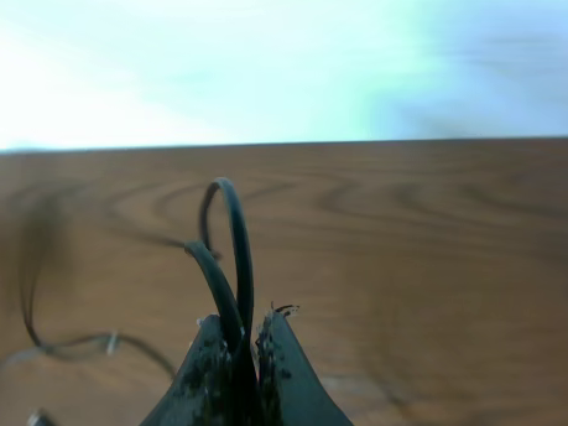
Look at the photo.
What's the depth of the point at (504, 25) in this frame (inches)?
It's roughly 15.1 in from the lens.
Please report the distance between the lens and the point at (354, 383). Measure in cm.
About 43.1 cm from the camera.
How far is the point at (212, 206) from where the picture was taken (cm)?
About 56.3 cm.
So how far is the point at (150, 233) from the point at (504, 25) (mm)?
About 475 mm, straight-line.
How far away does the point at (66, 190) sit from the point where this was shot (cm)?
Approximately 63.4 cm.
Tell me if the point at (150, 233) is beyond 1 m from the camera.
no
